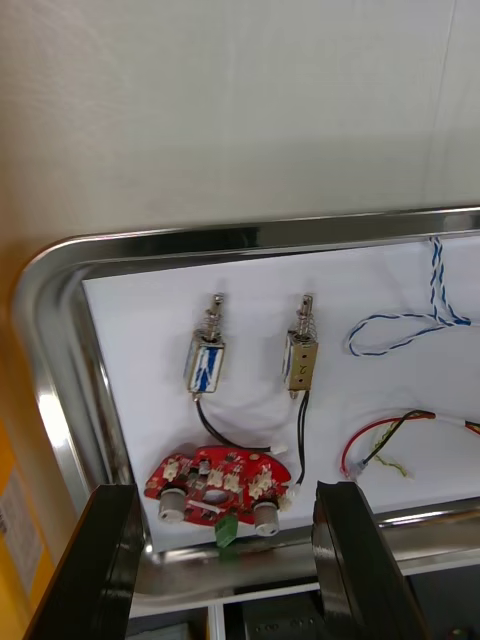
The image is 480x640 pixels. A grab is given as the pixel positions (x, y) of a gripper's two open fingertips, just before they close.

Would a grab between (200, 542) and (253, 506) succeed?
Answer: No

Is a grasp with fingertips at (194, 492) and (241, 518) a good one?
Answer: No

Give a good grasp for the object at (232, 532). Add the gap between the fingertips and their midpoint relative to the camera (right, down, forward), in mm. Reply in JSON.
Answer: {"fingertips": [[206, 517], [243, 532]], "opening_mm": 32, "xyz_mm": [-4, 149, 270]}

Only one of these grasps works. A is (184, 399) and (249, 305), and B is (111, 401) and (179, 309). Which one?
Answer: A

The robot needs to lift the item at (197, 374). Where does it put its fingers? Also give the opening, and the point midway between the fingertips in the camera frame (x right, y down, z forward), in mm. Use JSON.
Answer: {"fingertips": [[170, 337], [242, 345]], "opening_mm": 39, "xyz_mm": [-12, 17, 210]}

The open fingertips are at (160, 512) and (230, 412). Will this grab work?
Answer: Yes

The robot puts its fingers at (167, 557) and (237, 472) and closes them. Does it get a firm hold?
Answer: No

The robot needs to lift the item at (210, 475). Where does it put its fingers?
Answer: [[171, 431], [302, 463]]

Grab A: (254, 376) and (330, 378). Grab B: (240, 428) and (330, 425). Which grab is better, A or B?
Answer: A

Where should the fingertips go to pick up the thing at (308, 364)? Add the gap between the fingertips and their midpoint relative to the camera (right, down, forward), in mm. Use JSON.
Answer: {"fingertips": [[262, 356], [328, 363]], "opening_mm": 39, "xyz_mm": [37, 28, 222]}

